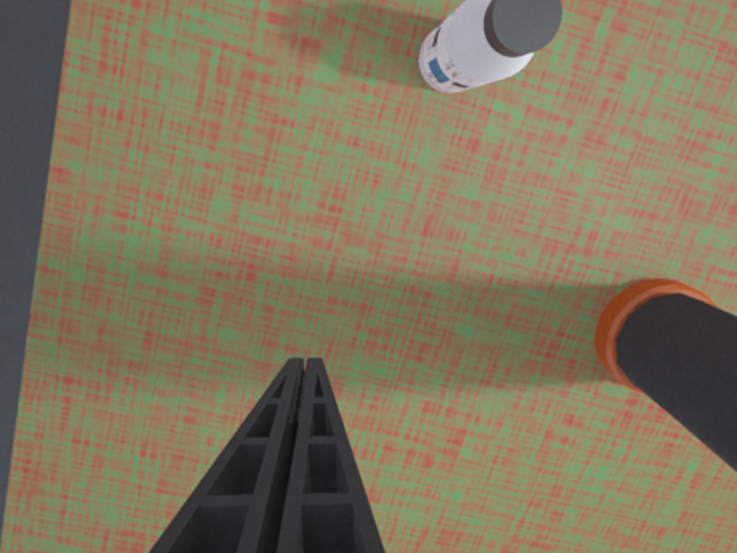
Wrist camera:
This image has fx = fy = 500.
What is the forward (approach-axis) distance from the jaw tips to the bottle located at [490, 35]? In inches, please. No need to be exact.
~4in.
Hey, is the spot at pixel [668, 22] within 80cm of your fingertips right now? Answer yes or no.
Yes.
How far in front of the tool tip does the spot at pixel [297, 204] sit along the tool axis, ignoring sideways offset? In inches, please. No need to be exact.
~9in.
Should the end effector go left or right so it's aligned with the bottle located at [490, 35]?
Right.
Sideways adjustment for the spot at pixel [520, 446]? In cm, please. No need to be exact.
16cm to the right.
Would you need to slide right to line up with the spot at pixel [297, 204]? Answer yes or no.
No.
